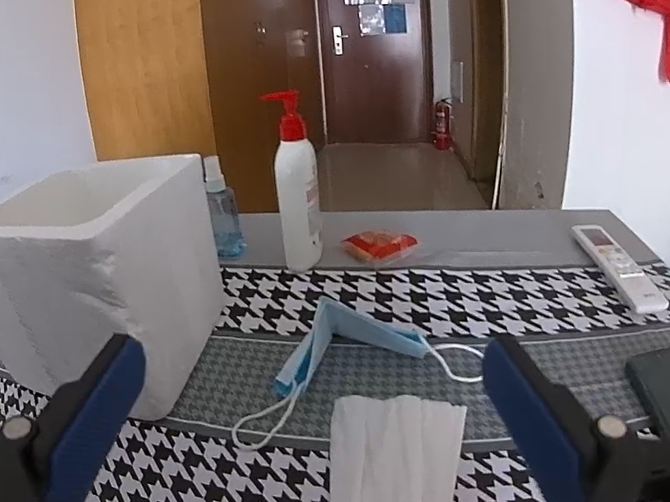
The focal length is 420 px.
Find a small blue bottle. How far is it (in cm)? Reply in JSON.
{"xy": [230, 243], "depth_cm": 51.6}
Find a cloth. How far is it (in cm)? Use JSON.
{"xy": [397, 449], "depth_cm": 23.9}
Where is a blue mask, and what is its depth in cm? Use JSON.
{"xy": [332, 320], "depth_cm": 35.0}
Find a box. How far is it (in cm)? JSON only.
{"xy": [105, 249], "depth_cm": 22.3}
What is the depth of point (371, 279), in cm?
45.1
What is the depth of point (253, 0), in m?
1.874
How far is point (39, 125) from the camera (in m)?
1.277
